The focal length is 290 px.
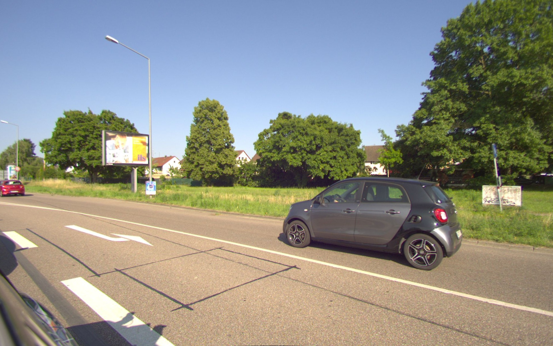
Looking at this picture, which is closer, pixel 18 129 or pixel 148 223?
pixel 148 223

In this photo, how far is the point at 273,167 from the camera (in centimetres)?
4455

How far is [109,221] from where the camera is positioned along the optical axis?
10.4 meters

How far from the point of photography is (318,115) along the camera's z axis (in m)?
40.8

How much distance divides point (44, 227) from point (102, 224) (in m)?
1.59

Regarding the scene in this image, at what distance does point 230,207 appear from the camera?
1341cm

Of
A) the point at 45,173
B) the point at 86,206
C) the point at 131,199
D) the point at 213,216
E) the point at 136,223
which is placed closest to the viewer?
the point at 136,223

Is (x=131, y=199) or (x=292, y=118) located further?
(x=292, y=118)

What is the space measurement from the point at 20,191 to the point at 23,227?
20699mm

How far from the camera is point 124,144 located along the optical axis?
972 inches

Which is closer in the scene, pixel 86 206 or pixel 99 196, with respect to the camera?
pixel 86 206

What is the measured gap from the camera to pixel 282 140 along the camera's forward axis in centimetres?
3640

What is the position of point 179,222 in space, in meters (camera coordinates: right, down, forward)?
(-3.34, 1.76, 10.33)

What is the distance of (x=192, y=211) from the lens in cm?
1447

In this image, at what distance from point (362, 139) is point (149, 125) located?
99.4 ft

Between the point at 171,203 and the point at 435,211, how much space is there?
1441 centimetres

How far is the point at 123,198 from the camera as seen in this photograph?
20.4 metres

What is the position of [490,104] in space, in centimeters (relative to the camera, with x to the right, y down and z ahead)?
(2125, -642, 2801)

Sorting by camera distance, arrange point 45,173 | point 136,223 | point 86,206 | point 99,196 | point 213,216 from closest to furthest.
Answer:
point 136,223
point 213,216
point 86,206
point 99,196
point 45,173

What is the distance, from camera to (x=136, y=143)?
2551cm

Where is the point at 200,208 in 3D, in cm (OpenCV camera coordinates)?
(-362, 177, 1441)

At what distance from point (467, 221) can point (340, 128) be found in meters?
34.1

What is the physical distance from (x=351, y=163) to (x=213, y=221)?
29.6m
